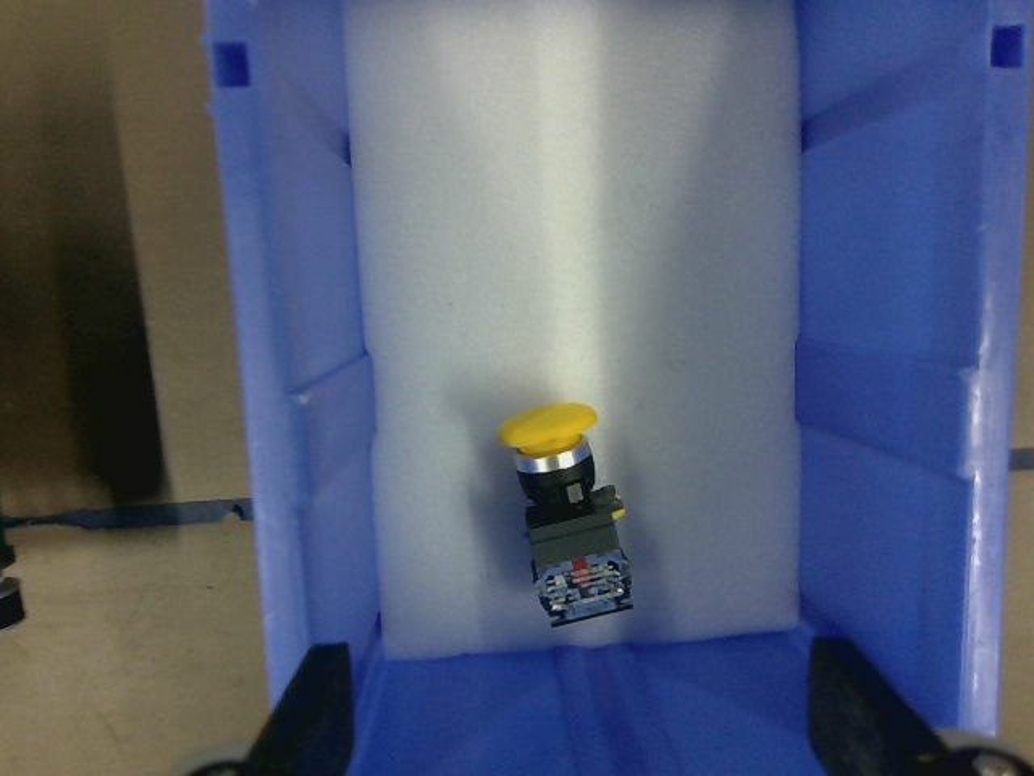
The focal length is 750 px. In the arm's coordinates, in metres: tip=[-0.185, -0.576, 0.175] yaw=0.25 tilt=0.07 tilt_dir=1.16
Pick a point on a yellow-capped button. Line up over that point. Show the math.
Yellow-capped button: pixel (566, 510)
Going straight down, the gripper lands at: (539, 529)
Offset right in the picture ≈ 0.010 m
Offset up in the picture ≈ 0.007 m
Picture right, in the arm's axes = (cos(yaw), sin(yaw)) = (cos(0.25), sin(0.25)) = (0.969, 0.247)
Picture up, in the arm's axes = (-sin(yaw), cos(yaw)) = (-0.247, 0.969)
Move = offset right × picture right + offset up × picture up = 0.010 × (0.969, 0.247) + 0.007 × (-0.247, 0.969) = (0.008, 0.009) m
New position = tip + move = (-0.185, -0.576) + (0.008, 0.009) = (-0.177, -0.567) m
Length of the move = √(0.008² + 0.009²) = 0.012 m
Already lined up (within 0.02 m)? 0.012 < 0.02, so yes
